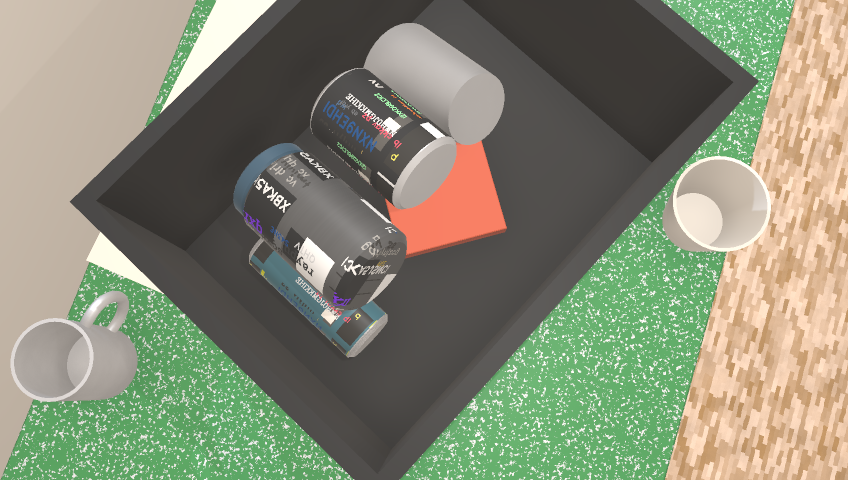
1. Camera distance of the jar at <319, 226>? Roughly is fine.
About 66 cm from the camera.
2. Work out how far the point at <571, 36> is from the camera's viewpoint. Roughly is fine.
72 cm, roughly.
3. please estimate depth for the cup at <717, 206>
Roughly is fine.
Depth: 80 cm.
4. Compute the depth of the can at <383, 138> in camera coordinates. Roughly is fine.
66 cm, roughly.
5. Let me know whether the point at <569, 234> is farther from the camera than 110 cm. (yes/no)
No.
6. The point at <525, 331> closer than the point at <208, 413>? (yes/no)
Yes.
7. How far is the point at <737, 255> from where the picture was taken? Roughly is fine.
Estimated at 169 cm.
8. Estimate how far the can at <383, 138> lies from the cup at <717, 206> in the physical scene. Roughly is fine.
They're about 35 cm apart.
